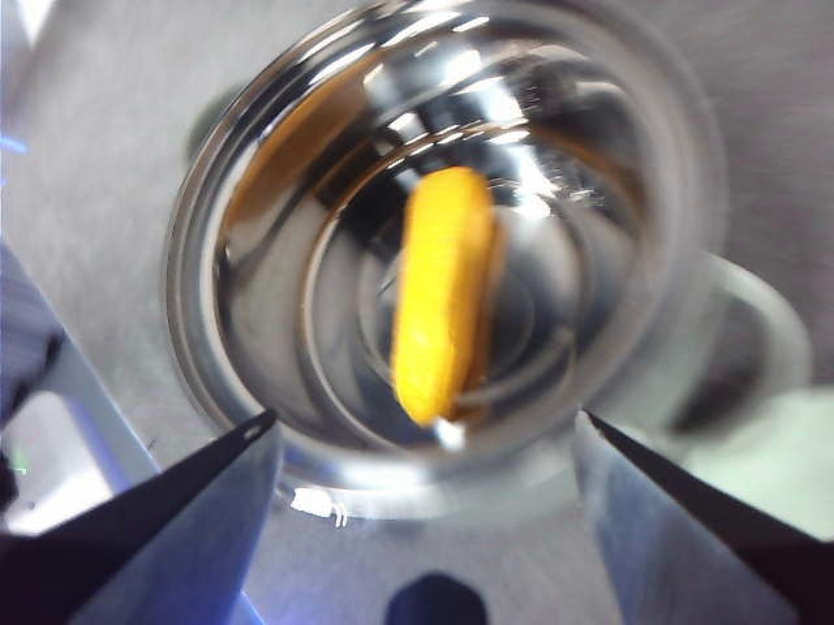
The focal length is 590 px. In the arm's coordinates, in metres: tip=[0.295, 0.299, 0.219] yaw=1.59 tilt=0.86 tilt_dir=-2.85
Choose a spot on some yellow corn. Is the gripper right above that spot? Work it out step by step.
Yellow corn: pixel (450, 220)
Going straight down, the gripper lands at: (495, 482)
Gap right in the image ≈ -0.022 m
Gap up in the image ≈ 0.129 m
Image right, in the arm's axes = (cos(yaw), sin(yaw)) = (cos(1.59), sin(1.59)) = (-0.019, 1.000)
Image up, in the arm's axes = (-sin(yaw), cos(yaw)) = (-1.000, -0.019)
Move = gap right · image right + gap up · image up = -0.022 · (-0.019, 1.000) + 0.129 · (-1.000, -0.019) = (-0.129, -0.024) m
Goal = tip + move = (0.295, 0.299) + (-0.129, -0.024) = (0.166, 0.275) m
Length of the move = √((-0.129)² + (-0.024)²) = 0.131 m
Lined up (within 0.02 m)? 0.131 ≥ 0.02, so no
